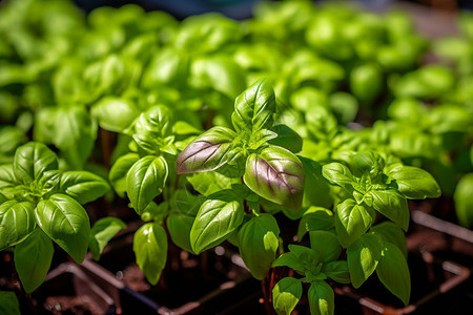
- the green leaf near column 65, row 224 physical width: 3.1 centimeters
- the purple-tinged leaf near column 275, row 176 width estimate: 3.5 centimeters
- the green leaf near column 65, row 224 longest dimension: 4.5 centimeters
